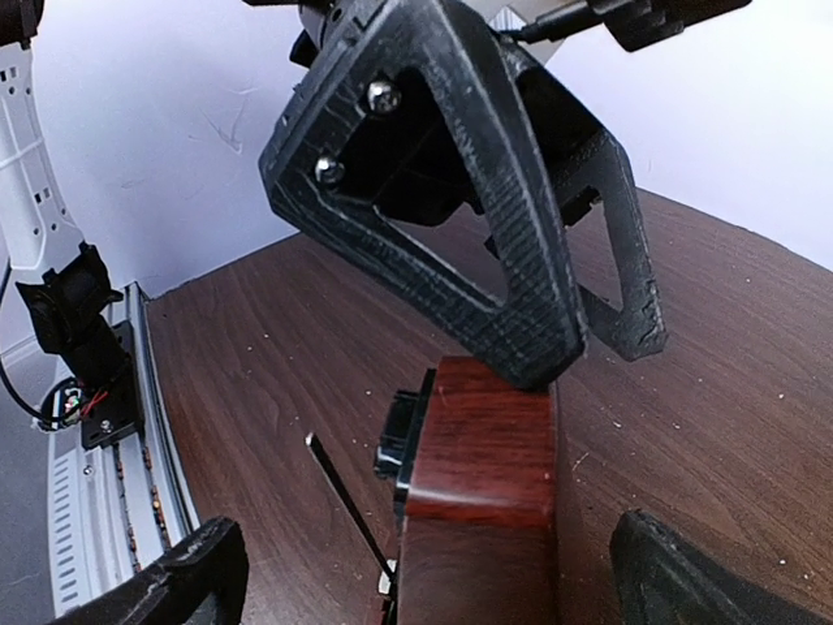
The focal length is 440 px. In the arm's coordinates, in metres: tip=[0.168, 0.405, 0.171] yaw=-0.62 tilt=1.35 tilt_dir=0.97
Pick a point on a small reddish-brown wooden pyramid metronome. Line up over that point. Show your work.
Small reddish-brown wooden pyramid metronome: pixel (483, 456)
Where the gripper would land: (429, 546)
Offset right in the picture ≈ 0.014 m
Offset up in the picture ≈ 0.000 m
Picture right, in the arm's axes = (cos(yaw), sin(yaw)) = (cos(-0.62), sin(-0.62)) = (0.814, -0.581)
Picture up, in the arm's axes = (-sin(yaw), cos(yaw)) = (0.581, 0.814)
Move = offset right * picture right + offset up * picture up = 0.014 * (0.814, -0.581) + 0.000 * (0.581, 0.814) = (0.011, -0.008) m
New position = tip + move = (0.168, 0.405) + (0.011, -0.008) = (0.179, 0.397) m
Distance to move = sqrt(0.011^2 + (-0.008)^2) = 0.014 m
Lined up before the move (within 0.02 m)? 0.014 < 0.02, so yes
